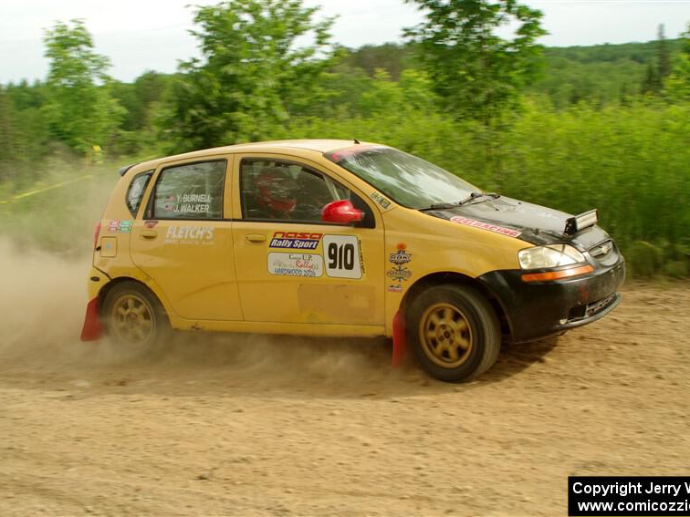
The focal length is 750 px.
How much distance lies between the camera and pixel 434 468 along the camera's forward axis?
4.22 metres

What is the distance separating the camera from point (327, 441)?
4.73 m

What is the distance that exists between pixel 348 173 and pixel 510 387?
2.05m

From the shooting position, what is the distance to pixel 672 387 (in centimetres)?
515

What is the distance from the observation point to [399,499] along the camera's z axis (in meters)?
3.88

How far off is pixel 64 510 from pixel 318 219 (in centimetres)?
281

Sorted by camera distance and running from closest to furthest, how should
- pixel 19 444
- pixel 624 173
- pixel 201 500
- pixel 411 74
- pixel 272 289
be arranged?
pixel 201 500 < pixel 19 444 < pixel 272 289 < pixel 624 173 < pixel 411 74

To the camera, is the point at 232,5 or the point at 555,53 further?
the point at 232,5

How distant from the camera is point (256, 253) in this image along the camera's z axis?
242 inches

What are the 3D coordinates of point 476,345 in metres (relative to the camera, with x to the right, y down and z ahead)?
(0.94, 0.62, 5.34)

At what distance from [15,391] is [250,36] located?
7.60 meters

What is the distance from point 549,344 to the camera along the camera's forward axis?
6.16m

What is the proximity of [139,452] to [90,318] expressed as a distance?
2.67 m

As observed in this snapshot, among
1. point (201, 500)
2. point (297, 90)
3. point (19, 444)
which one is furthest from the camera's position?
point (297, 90)

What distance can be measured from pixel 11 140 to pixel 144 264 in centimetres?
3020

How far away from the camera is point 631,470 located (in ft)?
13.0

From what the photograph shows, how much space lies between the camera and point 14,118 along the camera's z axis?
39053 millimetres

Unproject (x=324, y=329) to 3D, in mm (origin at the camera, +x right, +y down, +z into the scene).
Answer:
(-163, 565, 5958)

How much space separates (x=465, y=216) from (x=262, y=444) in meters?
2.26

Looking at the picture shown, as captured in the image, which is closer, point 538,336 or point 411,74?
point 538,336

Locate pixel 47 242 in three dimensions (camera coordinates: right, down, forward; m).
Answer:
(-5.01, -0.28, 12.65)

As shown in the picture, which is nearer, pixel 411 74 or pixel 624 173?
pixel 624 173

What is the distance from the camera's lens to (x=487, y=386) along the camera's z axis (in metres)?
5.44
